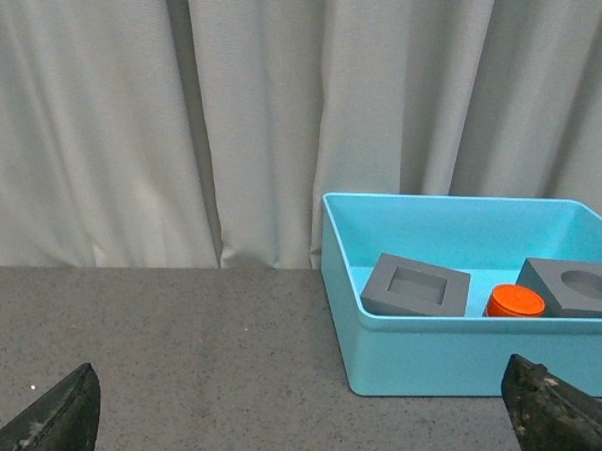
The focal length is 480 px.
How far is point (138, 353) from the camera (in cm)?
49.3
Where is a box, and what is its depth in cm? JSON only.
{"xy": [496, 248], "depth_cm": 62.5}
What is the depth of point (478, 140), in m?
0.574
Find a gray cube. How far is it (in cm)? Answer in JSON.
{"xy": [404, 285], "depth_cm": 47.1}
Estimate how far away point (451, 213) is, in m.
0.595
